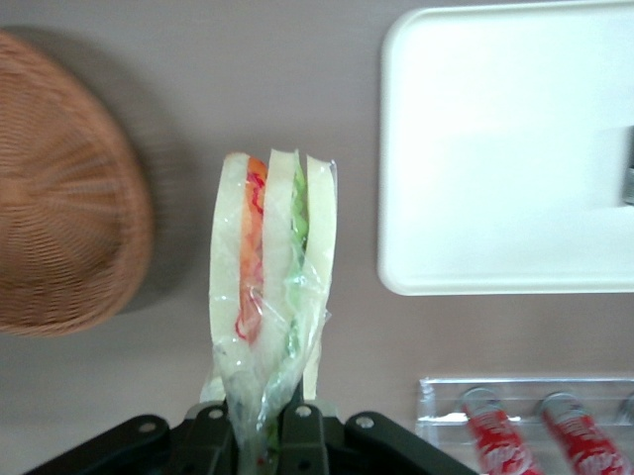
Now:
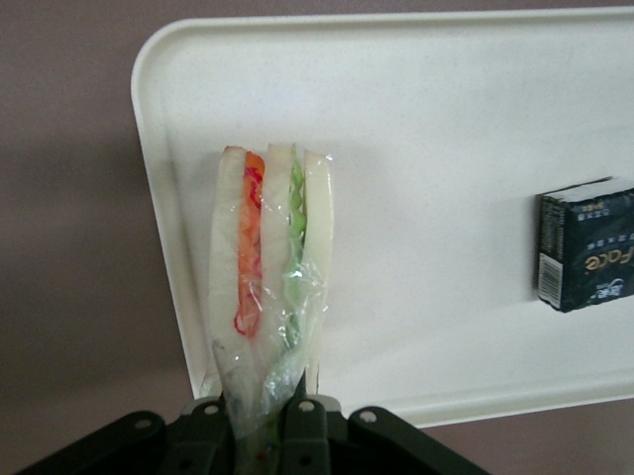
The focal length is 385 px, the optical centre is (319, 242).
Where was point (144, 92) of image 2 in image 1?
[389, 52]
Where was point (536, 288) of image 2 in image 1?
[623, 195]
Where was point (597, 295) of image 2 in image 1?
out of view
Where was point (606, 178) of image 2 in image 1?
out of view
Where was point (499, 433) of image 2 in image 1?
[585, 312]
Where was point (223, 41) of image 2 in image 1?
[440, 21]
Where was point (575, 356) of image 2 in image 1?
out of view
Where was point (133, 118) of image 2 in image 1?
[378, 67]
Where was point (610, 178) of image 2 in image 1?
out of view
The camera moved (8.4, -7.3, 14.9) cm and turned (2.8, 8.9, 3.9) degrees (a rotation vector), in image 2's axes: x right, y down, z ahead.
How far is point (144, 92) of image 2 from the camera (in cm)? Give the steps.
Match in image 1: (389, 52)
Lens distortion: small
With the camera's turn undone = (389, 52) rotated by (-2.8, -8.9, -3.9) degrees = (316, 75)
Disparity in x = 316 - 144 = 172 px
Pixels from centre = 316 - 319 = -3 px
Depth = (focal length × move right - pixels from centre × move ahead) / disparity = (385 × 8.4 - (-3) × 14.9) / 172 = (3234 - (-44.7)) / 172 = 3278.7 / 172 = 19.1 cm
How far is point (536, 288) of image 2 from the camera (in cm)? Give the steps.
Match in image 1: (623, 195)
Lens distortion: small
With the camera's turn undone = (623, 195) rotated by (-2.8, -8.9, -3.9) degrees = (532, 201)
Disparity in y = 201 - 288 = -87 px
Pixels from centre = 201 - 242 = -41 px
Depth = (focal length × move down - pixels from centre × move ahead) / disparity = (385 × (-7.3) - (-41) × 14.9) / (-87) = (-2810.5 - (-610.9)) / (-87) = -2199.6 / (-87) = 25.3 cm
